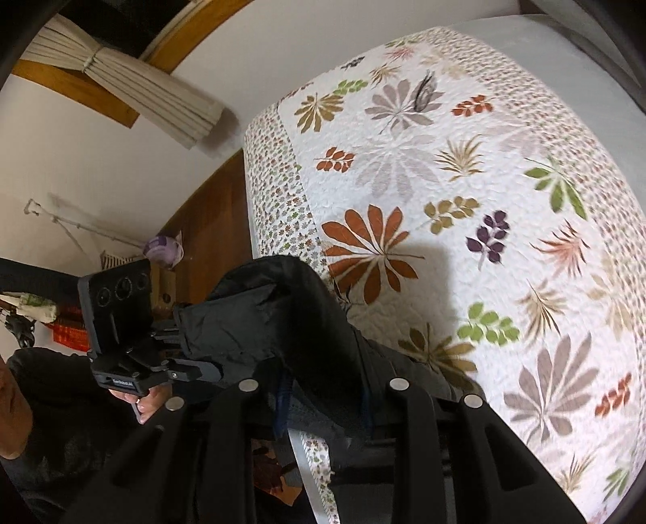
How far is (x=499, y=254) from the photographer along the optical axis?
0.976 feet

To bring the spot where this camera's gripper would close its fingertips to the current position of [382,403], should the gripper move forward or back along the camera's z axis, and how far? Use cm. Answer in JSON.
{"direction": "back", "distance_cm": 6.2}

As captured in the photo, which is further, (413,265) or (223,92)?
(223,92)

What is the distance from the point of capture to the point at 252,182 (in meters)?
0.59

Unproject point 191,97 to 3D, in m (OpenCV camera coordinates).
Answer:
(-0.580, -0.795, 0.784)

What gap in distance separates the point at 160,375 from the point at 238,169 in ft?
5.00

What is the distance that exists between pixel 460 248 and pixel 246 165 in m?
0.58

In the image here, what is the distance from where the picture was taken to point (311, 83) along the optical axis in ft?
1.82

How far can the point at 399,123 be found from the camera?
0.41m

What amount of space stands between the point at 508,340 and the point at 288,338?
33.7cm

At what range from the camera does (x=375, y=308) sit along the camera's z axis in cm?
37.3

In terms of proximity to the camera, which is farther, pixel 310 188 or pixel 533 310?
pixel 310 188

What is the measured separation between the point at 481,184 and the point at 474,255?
0.403 feet

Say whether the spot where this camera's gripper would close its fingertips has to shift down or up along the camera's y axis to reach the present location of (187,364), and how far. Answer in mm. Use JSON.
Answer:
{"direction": "down", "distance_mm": 32}

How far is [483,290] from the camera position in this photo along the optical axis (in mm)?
303

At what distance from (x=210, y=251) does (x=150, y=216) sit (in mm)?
624

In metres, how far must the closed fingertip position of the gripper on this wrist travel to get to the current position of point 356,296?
0.27

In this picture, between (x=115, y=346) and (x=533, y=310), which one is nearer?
(x=115, y=346)

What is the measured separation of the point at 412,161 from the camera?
384 mm

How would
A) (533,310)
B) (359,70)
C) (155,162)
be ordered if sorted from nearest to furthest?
(533,310) → (359,70) → (155,162)

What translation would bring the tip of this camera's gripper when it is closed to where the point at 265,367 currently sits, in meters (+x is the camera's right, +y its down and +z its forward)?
(-0.021, -0.003, -0.044)

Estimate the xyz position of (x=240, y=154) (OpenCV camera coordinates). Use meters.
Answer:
(-0.494, -0.732, 1.329)

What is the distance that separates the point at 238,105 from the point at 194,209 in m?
0.89

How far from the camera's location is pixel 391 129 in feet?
1.36

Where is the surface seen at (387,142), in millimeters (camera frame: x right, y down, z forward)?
(127, -253, 413)

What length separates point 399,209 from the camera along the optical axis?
381mm

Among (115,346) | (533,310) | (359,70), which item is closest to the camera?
(115,346)
